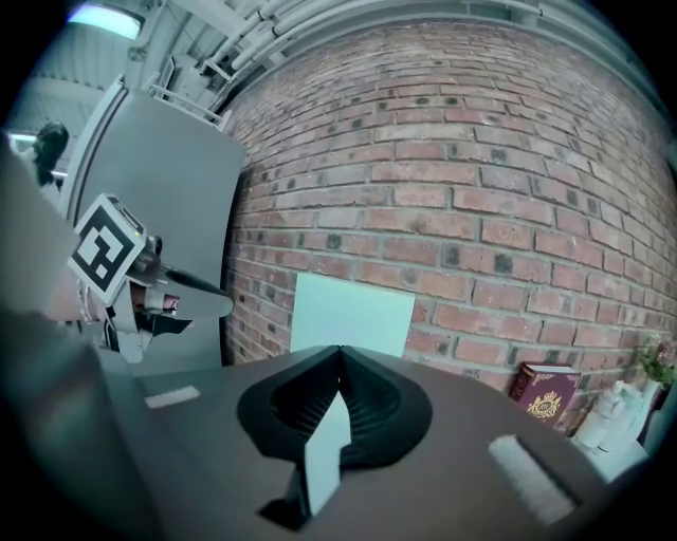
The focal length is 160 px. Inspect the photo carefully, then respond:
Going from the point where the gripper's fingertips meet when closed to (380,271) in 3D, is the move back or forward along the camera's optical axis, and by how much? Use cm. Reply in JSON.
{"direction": "forward", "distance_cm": 22.2}

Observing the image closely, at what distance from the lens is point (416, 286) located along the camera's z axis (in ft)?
0.965

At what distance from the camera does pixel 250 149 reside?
60.5 cm

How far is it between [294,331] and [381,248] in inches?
12.65

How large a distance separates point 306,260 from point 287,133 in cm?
51.1

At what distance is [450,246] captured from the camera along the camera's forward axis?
0.267 metres

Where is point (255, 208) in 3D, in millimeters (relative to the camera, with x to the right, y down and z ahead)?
(-318, -222, 536)

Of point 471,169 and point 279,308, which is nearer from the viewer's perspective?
point 471,169

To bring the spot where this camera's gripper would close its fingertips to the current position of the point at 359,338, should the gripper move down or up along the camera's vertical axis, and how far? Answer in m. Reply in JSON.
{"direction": "down", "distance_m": 0.105}

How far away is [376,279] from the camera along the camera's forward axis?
13.04 inches

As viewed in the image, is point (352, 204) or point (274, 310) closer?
point (352, 204)

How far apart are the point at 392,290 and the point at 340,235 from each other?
17.4cm

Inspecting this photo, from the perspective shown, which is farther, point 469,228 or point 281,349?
point 281,349

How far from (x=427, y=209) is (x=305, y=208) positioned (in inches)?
12.24

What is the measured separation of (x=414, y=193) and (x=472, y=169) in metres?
0.139

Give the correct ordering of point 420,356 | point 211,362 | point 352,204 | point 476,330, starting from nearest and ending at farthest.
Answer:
1. point 476,330
2. point 420,356
3. point 352,204
4. point 211,362

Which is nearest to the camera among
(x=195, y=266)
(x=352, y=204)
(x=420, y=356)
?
(x=420, y=356)

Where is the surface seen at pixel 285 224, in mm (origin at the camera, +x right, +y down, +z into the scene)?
(-167, -131, 457)

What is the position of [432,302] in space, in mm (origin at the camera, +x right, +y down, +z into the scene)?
(176, 67, 279)

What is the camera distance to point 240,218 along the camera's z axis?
58.2 centimetres

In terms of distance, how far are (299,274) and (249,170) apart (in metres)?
0.560

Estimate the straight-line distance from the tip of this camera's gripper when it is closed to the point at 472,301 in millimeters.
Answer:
288

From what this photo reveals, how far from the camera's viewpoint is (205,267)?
1.491ft

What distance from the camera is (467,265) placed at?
25.2 cm

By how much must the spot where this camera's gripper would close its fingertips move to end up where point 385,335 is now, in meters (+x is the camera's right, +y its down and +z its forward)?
(0.101, 0.089, 0.206)

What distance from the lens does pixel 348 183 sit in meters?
0.367

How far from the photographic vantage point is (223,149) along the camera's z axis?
41.0cm
